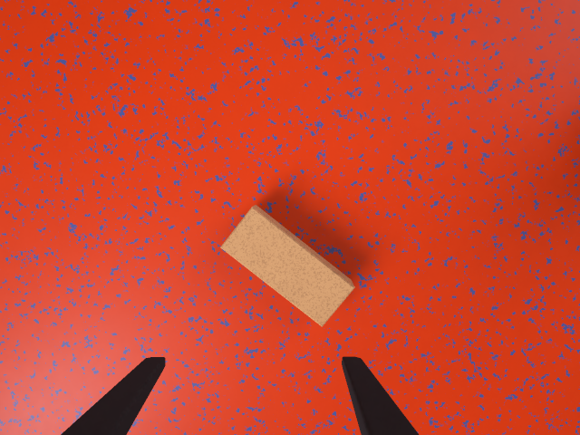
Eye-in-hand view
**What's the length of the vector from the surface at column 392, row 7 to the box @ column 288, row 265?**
17.9 centimeters.

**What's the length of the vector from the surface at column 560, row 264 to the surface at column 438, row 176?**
10.2 centimeters.

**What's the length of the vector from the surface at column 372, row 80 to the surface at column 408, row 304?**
15.3 centimeters.

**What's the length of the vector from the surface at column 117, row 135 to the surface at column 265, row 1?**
13.3 centimeters.

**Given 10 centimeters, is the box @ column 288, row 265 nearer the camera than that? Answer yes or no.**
No.

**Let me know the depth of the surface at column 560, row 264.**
24.8 centimeters.

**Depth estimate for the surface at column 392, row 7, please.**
23.7 centimeters.

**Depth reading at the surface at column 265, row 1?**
23.9 centimeters.

